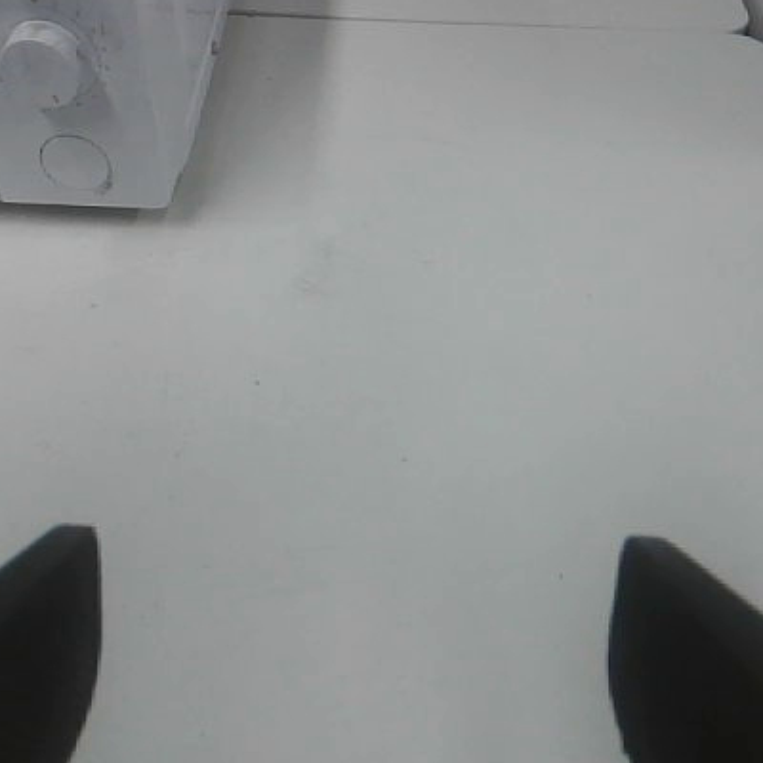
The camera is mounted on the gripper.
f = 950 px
**Question:** Looking at this wrist camera image, in which direction, left or right, would the round button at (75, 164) have to be shifted to sit in line with the gripper?
A. left
B. right
**Answer:** B.

**Question:** Do the gripper's fingertips sit within 9.4 inches of the microwave at (25, 65), measured in a straight line?
A. Yes
B. No
**Answer:** B.

